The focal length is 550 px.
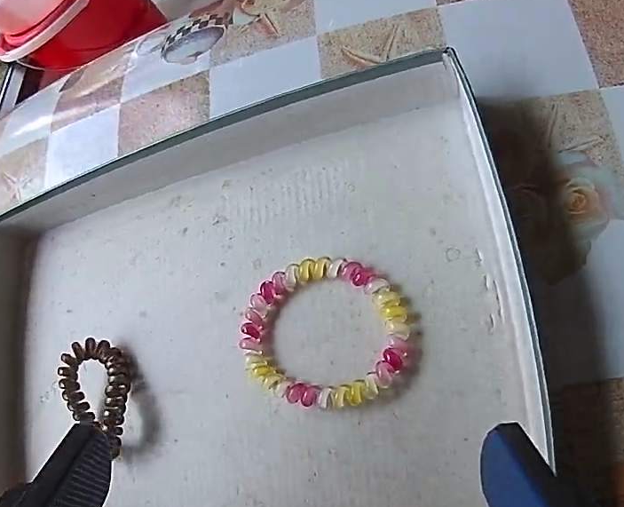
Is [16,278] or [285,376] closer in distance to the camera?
[285,376]

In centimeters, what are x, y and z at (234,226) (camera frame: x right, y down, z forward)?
(-3.7, -1.3, 26.2)

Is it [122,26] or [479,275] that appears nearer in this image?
[479,275]

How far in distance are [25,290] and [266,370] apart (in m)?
0.18

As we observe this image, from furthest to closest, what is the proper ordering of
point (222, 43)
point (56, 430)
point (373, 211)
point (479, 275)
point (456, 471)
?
point (222, 43)
point (56, 430)
point (373, 211)
point (479, 275)
point (456, 471)

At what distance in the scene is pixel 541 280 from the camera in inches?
7.98

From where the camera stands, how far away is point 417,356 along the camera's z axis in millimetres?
209

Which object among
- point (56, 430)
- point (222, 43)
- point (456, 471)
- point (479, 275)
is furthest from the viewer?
point (222, 43)

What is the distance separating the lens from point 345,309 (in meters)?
0.23

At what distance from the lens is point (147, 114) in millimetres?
311

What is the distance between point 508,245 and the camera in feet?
0.62

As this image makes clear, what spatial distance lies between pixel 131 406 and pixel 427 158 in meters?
0.18

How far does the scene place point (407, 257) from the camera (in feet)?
0.74

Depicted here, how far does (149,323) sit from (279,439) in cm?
9.1

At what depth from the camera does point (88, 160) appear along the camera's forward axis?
0.32 metres

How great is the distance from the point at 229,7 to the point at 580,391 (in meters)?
0.29

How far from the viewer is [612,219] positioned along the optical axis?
19.8 centimetres

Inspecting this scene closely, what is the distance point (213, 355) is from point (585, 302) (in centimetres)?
16.2

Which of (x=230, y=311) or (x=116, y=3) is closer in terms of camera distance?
(x=230, y=311)

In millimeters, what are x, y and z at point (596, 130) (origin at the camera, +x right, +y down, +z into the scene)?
(124, -55, 211)

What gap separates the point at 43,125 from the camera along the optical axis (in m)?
0.35

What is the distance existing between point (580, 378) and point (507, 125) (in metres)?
0.11

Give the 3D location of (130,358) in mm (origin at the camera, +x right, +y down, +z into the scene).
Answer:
(-92, 52, 261)
